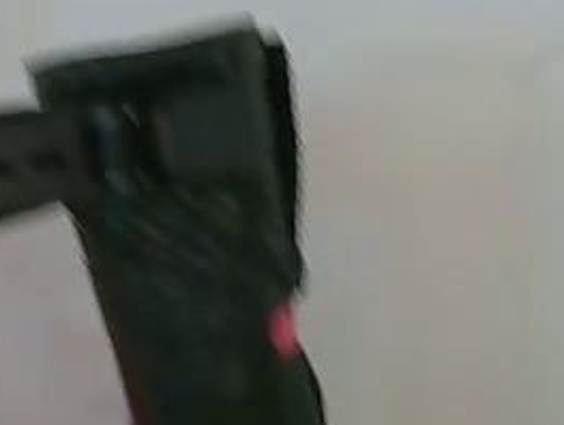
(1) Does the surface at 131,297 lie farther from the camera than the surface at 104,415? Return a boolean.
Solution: false
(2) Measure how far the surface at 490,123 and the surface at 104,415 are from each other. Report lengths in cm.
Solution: 23.0 cm
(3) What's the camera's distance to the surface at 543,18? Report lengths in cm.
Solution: 30.2 cm
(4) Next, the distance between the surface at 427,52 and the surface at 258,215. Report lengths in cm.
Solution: 15.8 cm
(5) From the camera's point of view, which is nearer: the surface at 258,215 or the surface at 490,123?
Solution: the surface at 258,215
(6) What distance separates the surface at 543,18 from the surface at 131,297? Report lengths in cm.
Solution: 18.7 cm
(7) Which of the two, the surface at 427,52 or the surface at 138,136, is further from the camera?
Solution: the surface at 427,52
